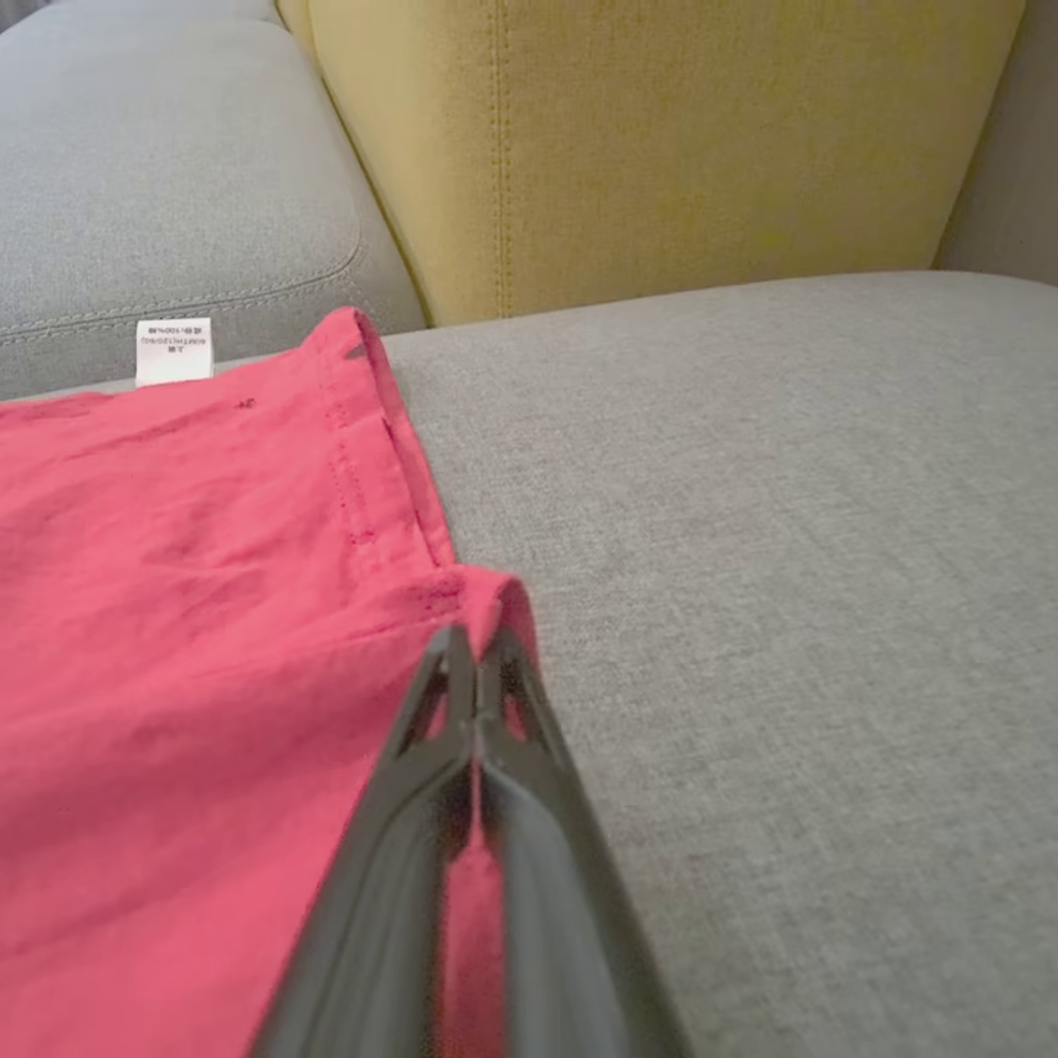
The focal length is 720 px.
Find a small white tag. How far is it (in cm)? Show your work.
Pixel: (163, 332)
Edge pixels: (137, 354), (212, 350)
Size in pixels = √((212 - 137)² + (354 - 350)²) = 75 px
Physical size ≈ 2.6 cm
Depth = focal length · physical size / size in pixels = 720 · 2.6 / 75 = 25.0 cm
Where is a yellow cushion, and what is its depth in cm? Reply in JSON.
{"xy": [653, 144], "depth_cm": 35.5}
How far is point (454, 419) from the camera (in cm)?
22.7
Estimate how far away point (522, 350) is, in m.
0.27
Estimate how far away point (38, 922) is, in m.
0.11
